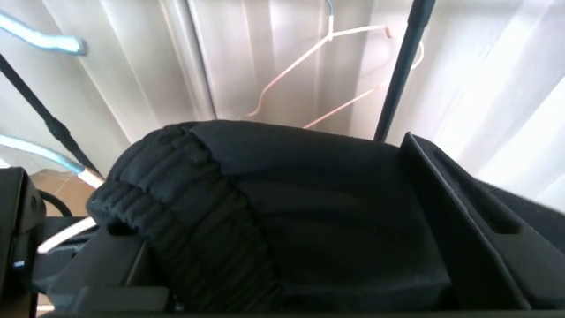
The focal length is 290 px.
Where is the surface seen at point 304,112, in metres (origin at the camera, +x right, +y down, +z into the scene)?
(0.066, -0.136, 0.828)

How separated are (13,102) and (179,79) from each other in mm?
831

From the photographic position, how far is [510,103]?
2.147 feet

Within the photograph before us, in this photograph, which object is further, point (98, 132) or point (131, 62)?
point (98, 132)

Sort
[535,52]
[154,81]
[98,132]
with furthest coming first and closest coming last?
1. [98,132]
2. [154,81]
3. [535,52]

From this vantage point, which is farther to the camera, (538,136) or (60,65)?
(60,65)

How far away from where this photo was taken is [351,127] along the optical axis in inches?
31.35

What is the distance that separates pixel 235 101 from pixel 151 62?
0.246m

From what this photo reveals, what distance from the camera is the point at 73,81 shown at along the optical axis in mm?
923

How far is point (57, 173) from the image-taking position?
64.65 inches

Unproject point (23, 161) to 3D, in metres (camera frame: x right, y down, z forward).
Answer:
(-1.370, 0.006, 1.504)

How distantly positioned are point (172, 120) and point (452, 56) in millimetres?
798

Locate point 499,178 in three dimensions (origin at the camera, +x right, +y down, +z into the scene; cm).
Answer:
(65.2, 5.7, 85.0)

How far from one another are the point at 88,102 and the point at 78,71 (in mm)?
155

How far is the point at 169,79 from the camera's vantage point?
32.67 inches

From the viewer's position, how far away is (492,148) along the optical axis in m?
0.764

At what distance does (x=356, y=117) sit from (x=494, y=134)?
13.94 inches

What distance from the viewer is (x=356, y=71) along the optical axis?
26.37 inches

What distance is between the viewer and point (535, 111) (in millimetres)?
652

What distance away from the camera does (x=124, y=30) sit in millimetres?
704

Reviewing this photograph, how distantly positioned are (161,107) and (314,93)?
1.567ft

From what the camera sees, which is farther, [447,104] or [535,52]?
[447,104]

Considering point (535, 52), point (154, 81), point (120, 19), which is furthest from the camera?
point (154, 81)
